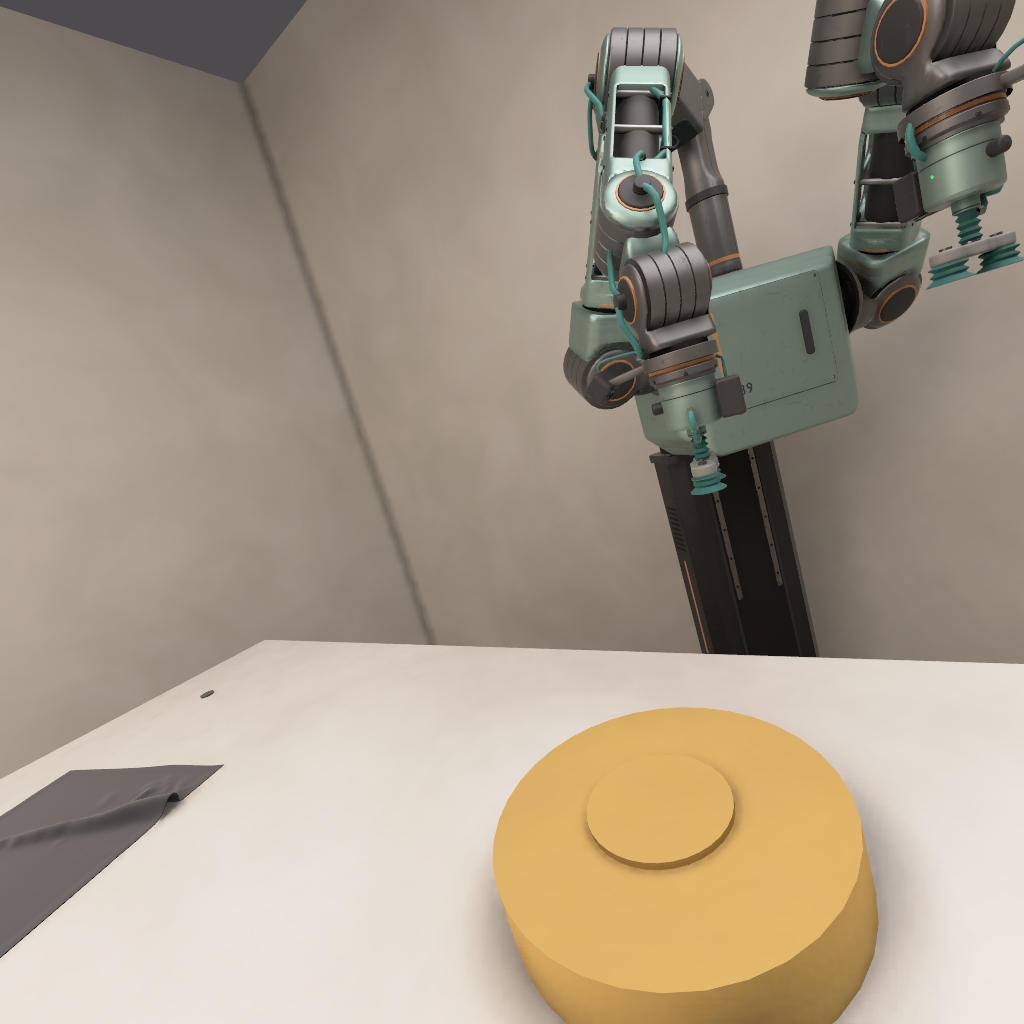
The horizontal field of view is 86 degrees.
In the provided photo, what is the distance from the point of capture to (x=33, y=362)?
1364 millimetres

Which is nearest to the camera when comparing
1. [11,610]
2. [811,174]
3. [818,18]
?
[818,18]

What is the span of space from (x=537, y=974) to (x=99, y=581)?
153.9cm

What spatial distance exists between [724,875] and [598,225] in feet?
1.73

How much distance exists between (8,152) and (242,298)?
608 millimetres

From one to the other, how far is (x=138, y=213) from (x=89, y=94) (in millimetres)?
323

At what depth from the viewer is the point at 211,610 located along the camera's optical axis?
161.2cm

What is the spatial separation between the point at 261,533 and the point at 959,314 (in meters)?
1.86

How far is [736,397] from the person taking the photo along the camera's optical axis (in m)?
0.50

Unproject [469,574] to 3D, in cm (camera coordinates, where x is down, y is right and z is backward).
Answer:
(23.0, -15.6, -201.1)

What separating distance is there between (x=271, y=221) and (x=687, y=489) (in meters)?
1.77

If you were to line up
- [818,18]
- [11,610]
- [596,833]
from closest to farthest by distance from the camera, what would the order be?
[596,833] → [818,18] → [11,610]

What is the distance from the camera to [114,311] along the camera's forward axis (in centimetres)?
151.7

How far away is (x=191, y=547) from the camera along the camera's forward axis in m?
1.59

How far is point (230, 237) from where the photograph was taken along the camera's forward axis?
180.6 cm

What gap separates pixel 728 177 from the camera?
1182 mm

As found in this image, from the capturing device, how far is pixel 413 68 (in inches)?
60.06

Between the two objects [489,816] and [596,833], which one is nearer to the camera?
[596,833]

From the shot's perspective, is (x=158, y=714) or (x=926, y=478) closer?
(x=158, y=714)

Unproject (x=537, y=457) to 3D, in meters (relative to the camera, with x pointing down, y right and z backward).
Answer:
(-0.168, 0.079, -1.684)

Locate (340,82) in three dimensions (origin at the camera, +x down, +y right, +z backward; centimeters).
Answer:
(-131.9, -52.7, -167.8)

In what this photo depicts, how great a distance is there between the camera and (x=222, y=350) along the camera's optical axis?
1737 millimetres
